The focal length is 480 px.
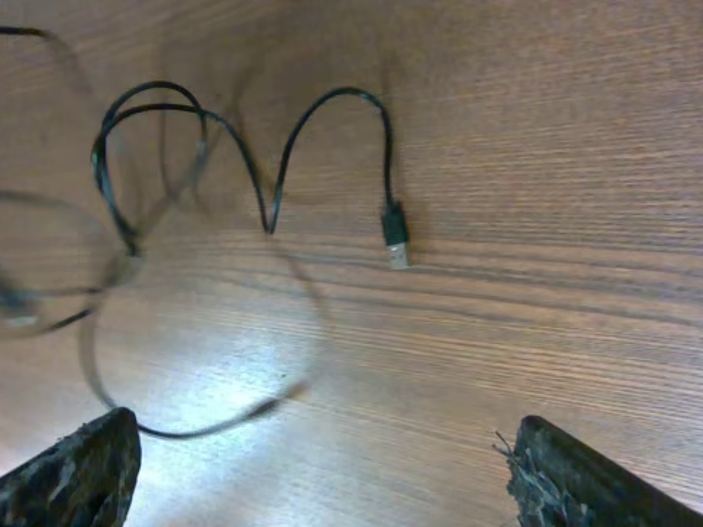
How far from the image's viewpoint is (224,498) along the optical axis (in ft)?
1.165

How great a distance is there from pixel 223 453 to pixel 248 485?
30 mm

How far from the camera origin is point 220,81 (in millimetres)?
298

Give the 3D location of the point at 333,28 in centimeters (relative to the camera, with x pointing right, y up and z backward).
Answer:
(-1.0, 12.6, -25.4)

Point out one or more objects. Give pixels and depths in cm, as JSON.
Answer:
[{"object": "small plug", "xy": [393, 233], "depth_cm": 24.8}]

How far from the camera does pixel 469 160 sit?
0.749 ft

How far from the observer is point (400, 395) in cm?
26.6

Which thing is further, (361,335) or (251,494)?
(251,494)

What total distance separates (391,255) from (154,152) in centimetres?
20.0

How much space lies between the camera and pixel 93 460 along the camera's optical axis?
0.074m

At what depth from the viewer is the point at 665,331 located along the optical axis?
7.84 inches

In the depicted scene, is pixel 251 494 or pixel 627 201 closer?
pixel 627 201

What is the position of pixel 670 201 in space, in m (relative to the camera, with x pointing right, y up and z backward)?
(0.126, 0.025, -0.192)

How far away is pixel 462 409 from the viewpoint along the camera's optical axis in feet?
0.815

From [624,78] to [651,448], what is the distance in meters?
0.156

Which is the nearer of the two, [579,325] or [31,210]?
[579,325]

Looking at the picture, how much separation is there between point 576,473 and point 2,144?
21.79 inches

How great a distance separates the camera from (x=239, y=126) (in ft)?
0.970
